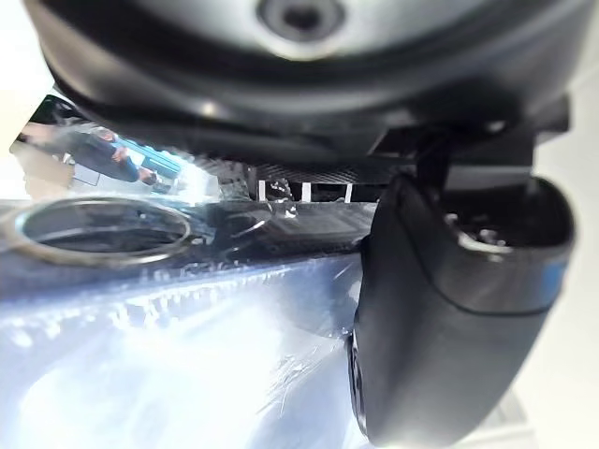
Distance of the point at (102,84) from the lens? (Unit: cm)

Around 4.0 cm

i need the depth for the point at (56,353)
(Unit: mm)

Around 42 mm

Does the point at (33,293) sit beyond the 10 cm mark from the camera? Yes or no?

No

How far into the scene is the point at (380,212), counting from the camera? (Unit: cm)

Around 5.1 cm

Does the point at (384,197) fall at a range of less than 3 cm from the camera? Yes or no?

No

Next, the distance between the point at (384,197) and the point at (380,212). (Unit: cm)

Around 0.3 cm

